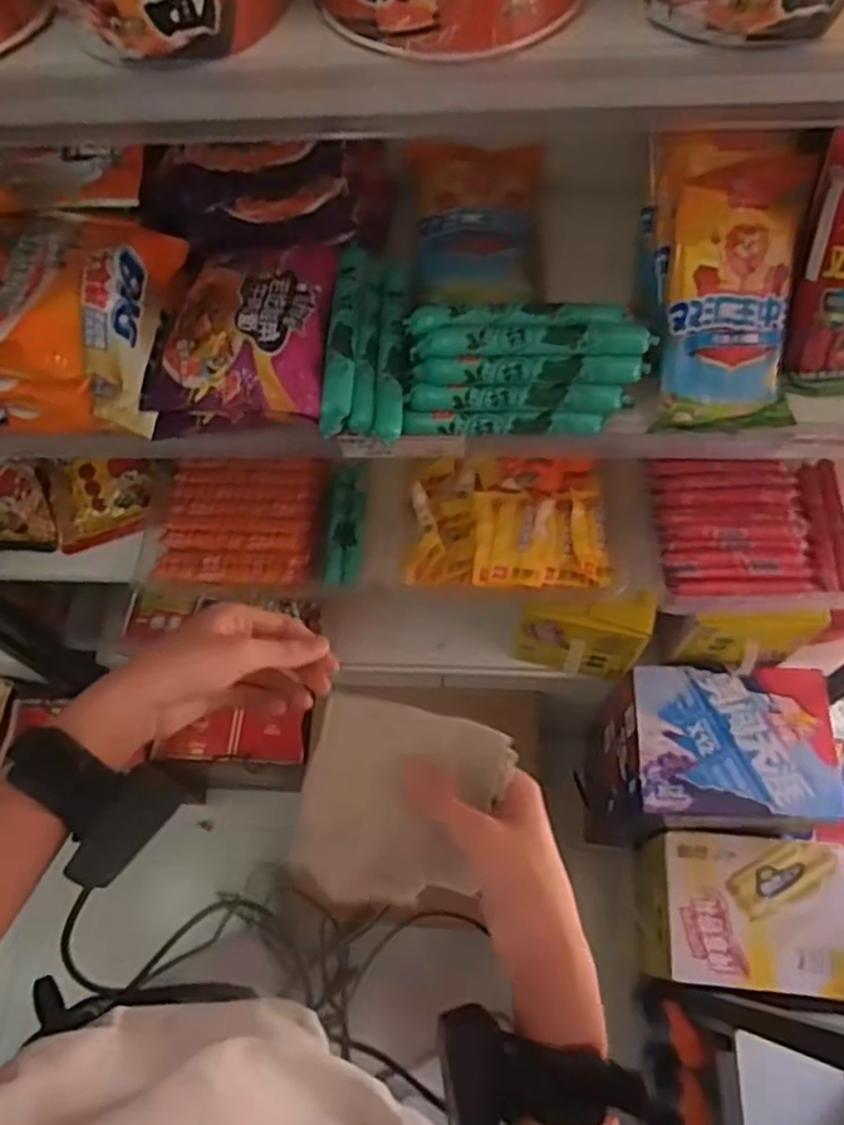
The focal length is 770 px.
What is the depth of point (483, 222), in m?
0.680
